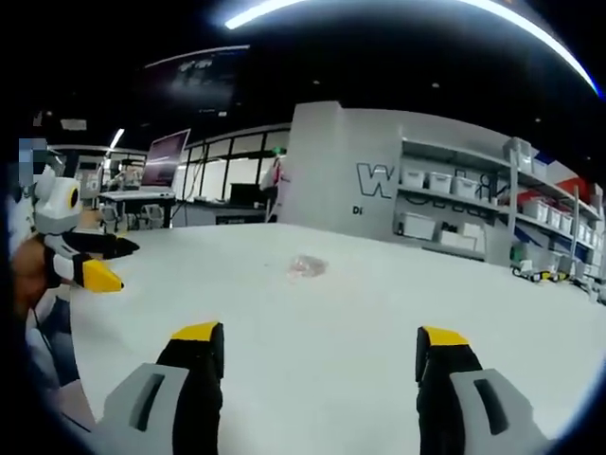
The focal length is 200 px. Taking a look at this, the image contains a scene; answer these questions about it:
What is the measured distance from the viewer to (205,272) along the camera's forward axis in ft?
1.050

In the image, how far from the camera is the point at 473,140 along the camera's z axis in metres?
2.106

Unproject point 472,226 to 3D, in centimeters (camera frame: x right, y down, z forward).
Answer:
(191.4, -12.5, 188.2)

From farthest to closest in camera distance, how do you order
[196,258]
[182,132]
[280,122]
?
[280,122]
[182,132]
[196,258]

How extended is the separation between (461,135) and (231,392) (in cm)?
353.2

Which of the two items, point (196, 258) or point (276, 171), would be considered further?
point (276, 171)

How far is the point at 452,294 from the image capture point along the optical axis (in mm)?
359

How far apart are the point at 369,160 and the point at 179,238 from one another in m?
2.777

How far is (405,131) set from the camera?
8.237 ft

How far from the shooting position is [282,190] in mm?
2926

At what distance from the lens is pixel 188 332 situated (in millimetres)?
83

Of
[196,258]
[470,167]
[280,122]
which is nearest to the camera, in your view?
[196,258]

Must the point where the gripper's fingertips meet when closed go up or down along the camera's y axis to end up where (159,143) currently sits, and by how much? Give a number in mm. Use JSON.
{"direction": "up", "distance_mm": 465}

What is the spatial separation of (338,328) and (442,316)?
187mm

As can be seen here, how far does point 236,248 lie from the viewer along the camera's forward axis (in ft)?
1.694

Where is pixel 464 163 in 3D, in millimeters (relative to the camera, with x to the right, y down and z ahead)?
(2108, -1033, 2118)

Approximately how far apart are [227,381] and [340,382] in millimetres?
93

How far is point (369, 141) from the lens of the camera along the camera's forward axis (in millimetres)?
2707

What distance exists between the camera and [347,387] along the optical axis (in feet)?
0.428

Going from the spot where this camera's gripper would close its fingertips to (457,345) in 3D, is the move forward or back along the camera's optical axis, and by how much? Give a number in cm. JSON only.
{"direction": "back", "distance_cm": 6.0}

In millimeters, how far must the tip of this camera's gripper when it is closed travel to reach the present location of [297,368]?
71

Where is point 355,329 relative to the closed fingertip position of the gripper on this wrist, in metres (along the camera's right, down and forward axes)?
(0.038, 0.059, 0.097)

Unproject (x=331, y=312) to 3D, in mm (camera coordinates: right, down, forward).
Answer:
(22, 105, 262)

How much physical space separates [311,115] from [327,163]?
910mm

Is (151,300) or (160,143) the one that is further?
(160,143)

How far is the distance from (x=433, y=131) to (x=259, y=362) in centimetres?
334.4

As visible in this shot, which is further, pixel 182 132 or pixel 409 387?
pixel 182 132
